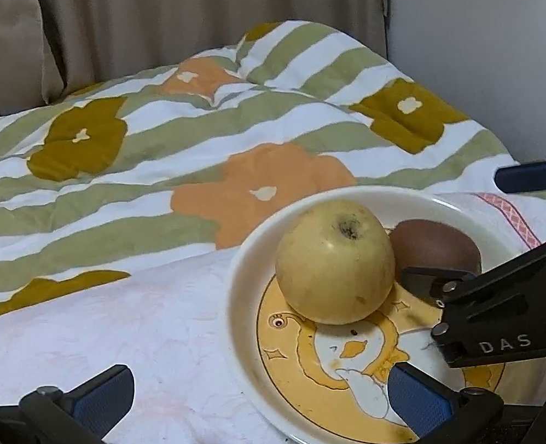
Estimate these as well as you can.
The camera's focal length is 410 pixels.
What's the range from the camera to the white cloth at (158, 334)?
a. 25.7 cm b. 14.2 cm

a. 25.7 cm

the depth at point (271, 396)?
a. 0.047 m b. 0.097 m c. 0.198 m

c. 0.198 m

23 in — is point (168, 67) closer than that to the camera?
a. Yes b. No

b. No

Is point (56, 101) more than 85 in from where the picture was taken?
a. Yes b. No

b. No

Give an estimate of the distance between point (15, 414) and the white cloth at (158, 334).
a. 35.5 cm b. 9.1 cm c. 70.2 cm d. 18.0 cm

d. 18.0 cm

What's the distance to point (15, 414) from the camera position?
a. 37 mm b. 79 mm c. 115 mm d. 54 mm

b. 79 mm

